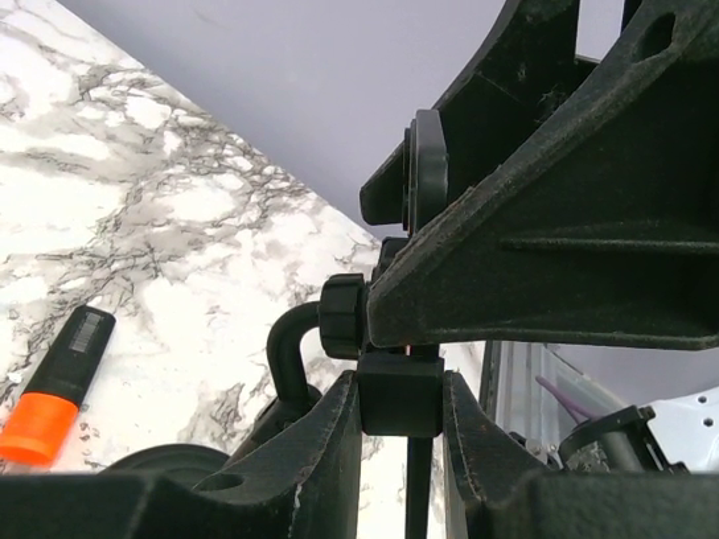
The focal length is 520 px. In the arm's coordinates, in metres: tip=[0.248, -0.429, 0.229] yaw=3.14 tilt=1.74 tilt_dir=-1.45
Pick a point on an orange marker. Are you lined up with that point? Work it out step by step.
Orange marker: pixel (42, 418)
Spot straight below the gripper: (403, 383)
Gap right in the image: about -0.099 m
Gap up in the image: about 0.072 m (measured in the arm's xy plane; from this camera angle, the point appears below the landing spot)
Image right, in the arm's axes = (cos(yaw), sin(yaw)) = (cos(3.14), sin(3.14)) = (-1.000, 0.002)
Image up, in the arm's axes = (-sin(yaw), cos(yaw)) = (-0.002, -1.000)
Move = gap right * image right + gap up * image up = -0.099 * (-1.000, 0.002) + 0.072 * (-0.002, -1.000) = (0.099, -0.072) m
Goal = tip + move = (0.248, -0.429) + (0.099, -0.072) = (0.347, -0.501) m
Distance to move = sqrt(0.099^2 + (-0.072)^2) = 0.122 m
Lined up (within 0.02 m)? 0.122 >= 0.02, so no
